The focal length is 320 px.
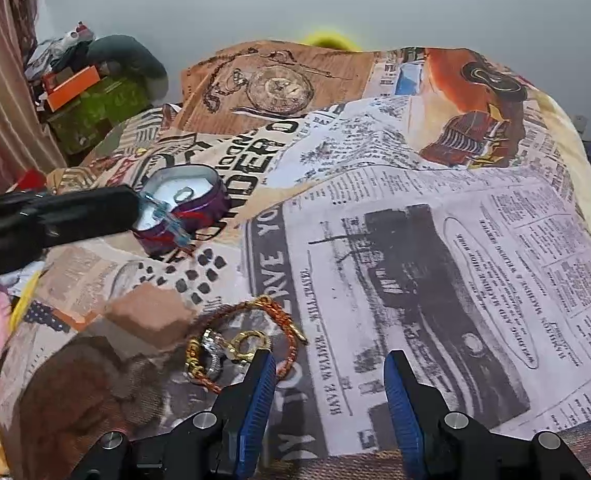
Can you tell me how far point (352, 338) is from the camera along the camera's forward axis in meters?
0.160

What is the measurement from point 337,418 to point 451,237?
6.33 inches

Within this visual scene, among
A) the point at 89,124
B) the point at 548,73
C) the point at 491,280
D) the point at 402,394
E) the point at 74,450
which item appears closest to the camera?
the point at 402,394

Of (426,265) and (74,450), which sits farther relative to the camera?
(426,265)

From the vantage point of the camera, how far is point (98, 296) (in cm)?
25.6

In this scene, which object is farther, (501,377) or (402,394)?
(501,377)

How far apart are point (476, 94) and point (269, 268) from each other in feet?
1.704

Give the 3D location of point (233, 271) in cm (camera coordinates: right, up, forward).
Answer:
(-4.1, -2.0, 20.7)

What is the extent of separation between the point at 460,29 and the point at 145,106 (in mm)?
1640

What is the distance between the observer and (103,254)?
301 millimetres

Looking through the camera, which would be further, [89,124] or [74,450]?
[89,124]

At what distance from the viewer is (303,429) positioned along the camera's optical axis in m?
0.120

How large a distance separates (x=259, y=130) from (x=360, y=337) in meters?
0.313

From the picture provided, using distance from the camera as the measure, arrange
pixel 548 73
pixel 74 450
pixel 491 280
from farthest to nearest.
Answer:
pixel 548 73 > pixel 491 280 > pixel 74 450

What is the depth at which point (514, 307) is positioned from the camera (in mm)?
173

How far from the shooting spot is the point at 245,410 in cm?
7.9

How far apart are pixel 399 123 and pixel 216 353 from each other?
0.354 m

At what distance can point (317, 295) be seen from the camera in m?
0.185

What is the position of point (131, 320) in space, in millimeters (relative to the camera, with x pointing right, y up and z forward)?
(-111, -50, 191)

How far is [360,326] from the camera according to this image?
165mm

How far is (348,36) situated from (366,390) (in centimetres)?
143.3

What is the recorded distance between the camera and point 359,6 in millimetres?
1063

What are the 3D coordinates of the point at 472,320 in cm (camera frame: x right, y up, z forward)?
(10.6, -4.6, 16.7)
